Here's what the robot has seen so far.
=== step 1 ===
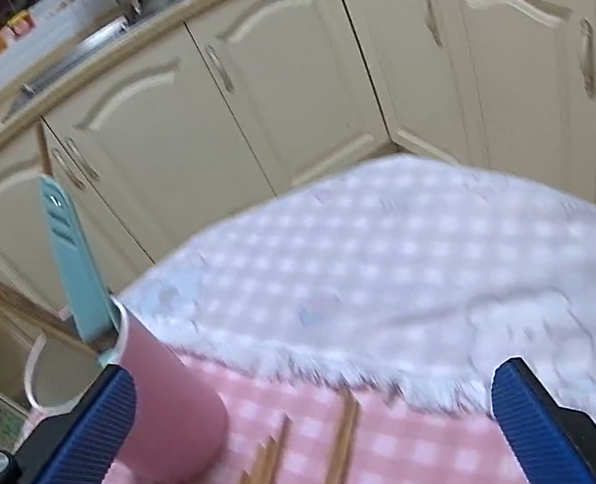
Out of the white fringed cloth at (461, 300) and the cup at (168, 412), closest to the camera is the cup.
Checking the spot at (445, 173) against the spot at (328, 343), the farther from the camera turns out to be the spot at (445, 173).
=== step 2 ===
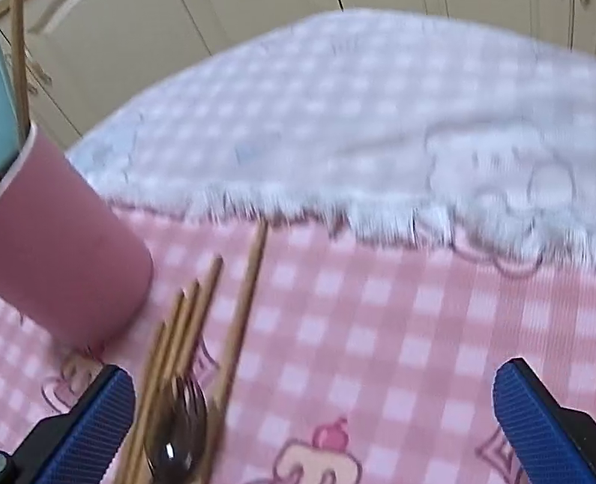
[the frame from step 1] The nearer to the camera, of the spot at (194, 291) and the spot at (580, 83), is the spot at (194, 291).
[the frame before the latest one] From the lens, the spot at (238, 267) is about 0.396 metres away.
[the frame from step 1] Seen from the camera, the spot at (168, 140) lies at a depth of 1.198 metres.
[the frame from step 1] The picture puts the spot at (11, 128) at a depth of 0.982 metres.
